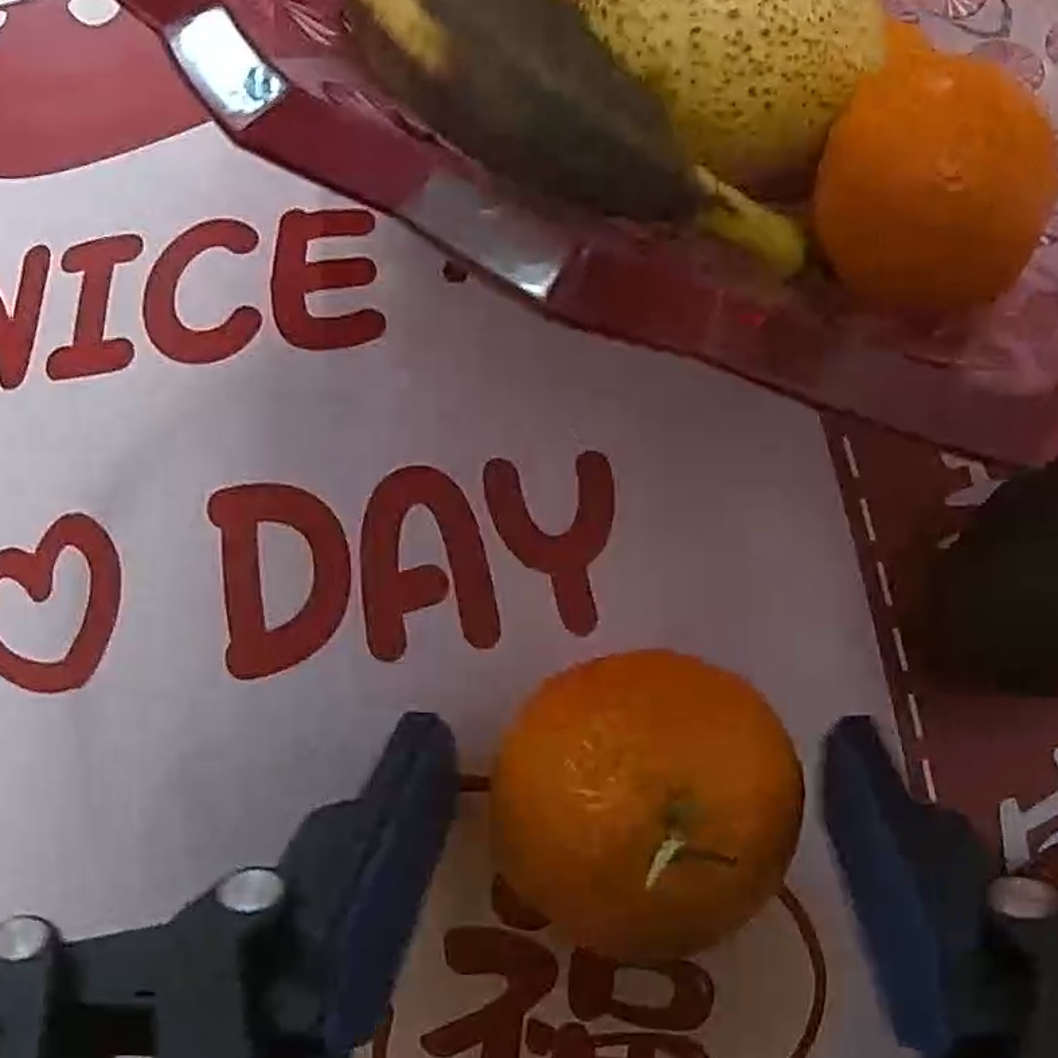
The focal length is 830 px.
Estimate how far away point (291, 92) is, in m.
0.07
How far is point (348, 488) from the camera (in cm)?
13.3
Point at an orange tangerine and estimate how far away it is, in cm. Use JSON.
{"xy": [647, 800], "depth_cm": 9.7}
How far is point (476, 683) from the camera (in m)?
0.13
